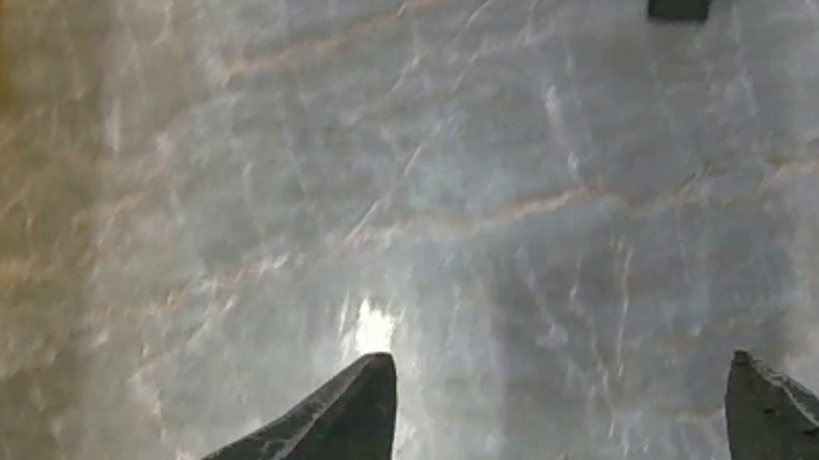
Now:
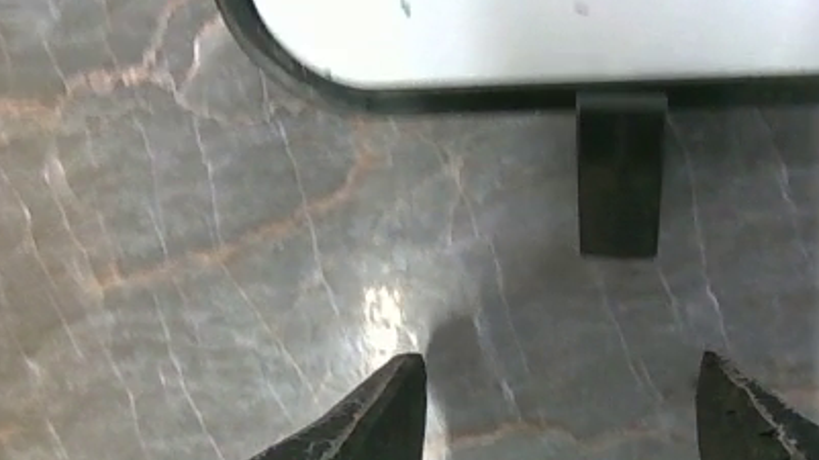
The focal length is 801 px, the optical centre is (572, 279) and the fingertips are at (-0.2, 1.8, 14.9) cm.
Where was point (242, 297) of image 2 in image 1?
[349, 81]
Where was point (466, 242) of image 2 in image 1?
[543, 35]
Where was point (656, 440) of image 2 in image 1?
[696, 205]
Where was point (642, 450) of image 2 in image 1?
[684, 214]
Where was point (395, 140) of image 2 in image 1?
out of view
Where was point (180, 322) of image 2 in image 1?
[294, 102]
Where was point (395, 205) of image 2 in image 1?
[485, 2]
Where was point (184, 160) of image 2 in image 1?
out of view
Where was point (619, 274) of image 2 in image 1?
[670, 62]
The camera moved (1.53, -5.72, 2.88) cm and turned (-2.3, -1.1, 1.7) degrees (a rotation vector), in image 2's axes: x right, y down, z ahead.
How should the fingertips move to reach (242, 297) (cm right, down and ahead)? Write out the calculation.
Match in image 1: (349, 81)
Lens distortion: small
Without the rotation = (349, 81) rotated by (2.3, 1.1, -1.7) degrees = (357, 54)
Parallax in y = 54 - 297 = -243 px
Pixels from centre = 54 - 279 = -225 px
Depth = (focal length * move down - pixels from centre * move ahead) / parallax = (801 * (-5.72) - (-225) * 2.88) / (-243) = (-4581.72 - (-648)) / (-243) = -3933.72 / (-243) = 16.2 cm
Right of the camera = (x - centre x) * depth / focal length = (242 - 572) * 16.2 / 801 = -6.7 cm
Down from the camera = (y - centre y) * depth / focal length = (297 - 279) * 16.2 / 801 = 0.4 cm
Offset = (right, down, depth) - fingertips = (-6.7, 0.4, 16.2) - (-0.2, 1.8, 14.9) = (-6.5, -1.4, 1.3) cm
Would the fingertips close on that exact spot? no
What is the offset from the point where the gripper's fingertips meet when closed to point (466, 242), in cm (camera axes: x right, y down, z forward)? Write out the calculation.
Match in image 1: (543, 35)
Lens distortion: small
Without the rotation = (543, 35) rotated by (2.3, 1.1, -1.7) degrees = (550, 0)
Parallax in y = 0 - 242 = -242 px
Pixels from centre = 0 - 279 = -279 px
Depth = (focal length * move down - pixels from centre * move ahead) / parallax = (801 * (-5.72) - (-279) * 2.88) / (-242) = (-4581.72 - (-803.52)) / (-242) = -3778.2 / (-242) = 15.6 cm
Right of the camera = (x - centre x) * depth / focal length = (466 - 572) * 15.6 / 801 = -2.1 cm
Down from the camera = (y - centre y) * depth / focal length = (242 - 279) * 15.6 / 801 = -0.7 cm
Offset = (right, down, depth) - fingertips = (-2.1, -0.7, 15.6) - (-0.2, 1.8, 14.9) = (-1.9, -2.5, 0.7) cm
Would the fingertips close on that exact spot? no
